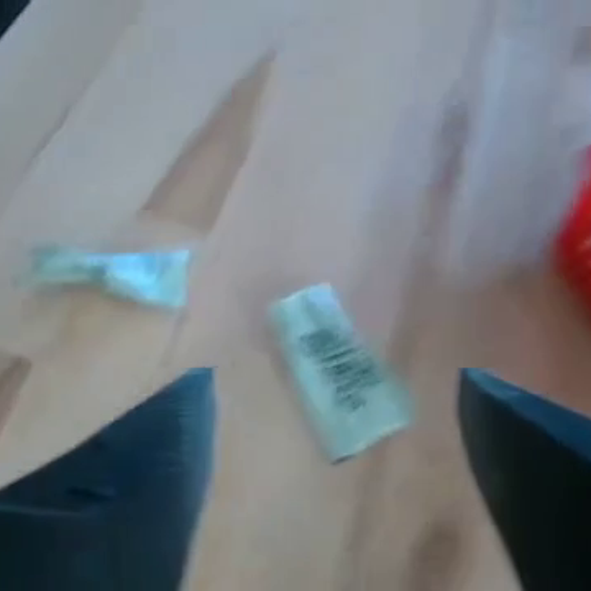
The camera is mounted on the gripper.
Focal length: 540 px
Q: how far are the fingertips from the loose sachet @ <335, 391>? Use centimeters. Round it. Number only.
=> 9
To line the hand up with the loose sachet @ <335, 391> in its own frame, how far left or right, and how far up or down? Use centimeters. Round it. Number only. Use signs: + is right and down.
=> [1, 5]
